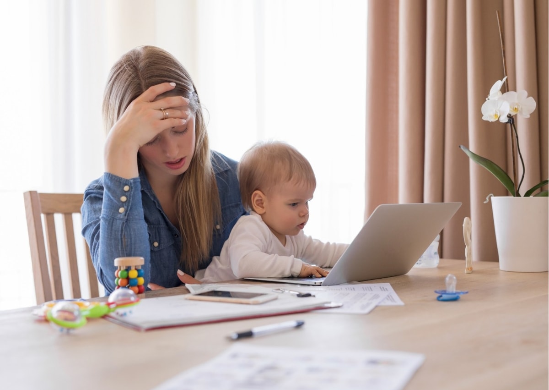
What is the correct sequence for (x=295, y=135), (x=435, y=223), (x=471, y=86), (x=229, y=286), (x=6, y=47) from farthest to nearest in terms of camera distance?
(x=295, y=135)
(x=6, y=47)
(x=471, y=86)
(x=435, y=223)
(x=229, y=286)

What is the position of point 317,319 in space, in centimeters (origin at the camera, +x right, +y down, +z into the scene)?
(6, 17, 73)

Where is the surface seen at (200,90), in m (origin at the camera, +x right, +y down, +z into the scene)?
(-0.41, -0.58, 2.95)

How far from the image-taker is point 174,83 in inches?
50.3

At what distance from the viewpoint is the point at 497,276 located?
3.99ft

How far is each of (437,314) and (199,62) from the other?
245cm

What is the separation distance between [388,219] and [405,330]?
0.40m

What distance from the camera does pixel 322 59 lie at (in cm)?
272

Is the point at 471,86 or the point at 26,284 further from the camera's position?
the point at 26,284

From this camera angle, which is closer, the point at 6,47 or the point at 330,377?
the point at 330,377

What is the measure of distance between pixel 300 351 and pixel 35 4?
2383 mm

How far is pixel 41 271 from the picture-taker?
1288mm

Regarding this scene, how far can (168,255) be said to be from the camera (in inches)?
55.5

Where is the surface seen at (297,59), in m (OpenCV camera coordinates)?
(0.12, -0.71, 2.82)

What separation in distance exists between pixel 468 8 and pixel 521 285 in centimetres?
121

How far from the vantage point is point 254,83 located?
9.57 feet

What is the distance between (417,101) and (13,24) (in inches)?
69.7

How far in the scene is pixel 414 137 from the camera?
2.09 metres

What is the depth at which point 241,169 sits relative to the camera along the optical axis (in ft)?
4.91

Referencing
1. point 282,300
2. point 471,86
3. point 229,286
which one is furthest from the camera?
point 471,86

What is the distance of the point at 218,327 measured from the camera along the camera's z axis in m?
0.69

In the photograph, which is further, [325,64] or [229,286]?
[325,64]

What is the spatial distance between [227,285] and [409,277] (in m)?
0.43
